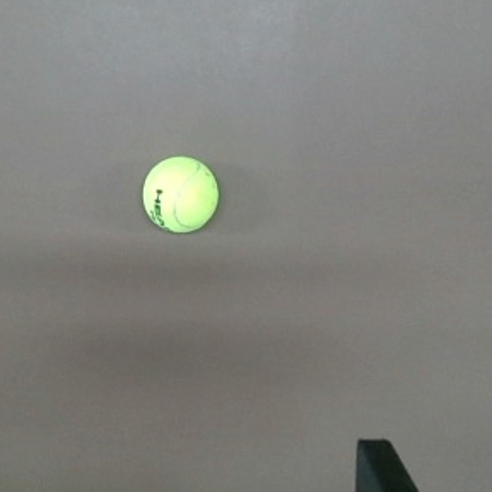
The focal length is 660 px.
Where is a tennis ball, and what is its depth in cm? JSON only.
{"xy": [178, 188], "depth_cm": 55.6}
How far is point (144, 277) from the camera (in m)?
0.623
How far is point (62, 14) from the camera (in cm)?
58.8
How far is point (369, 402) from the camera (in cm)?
64.1
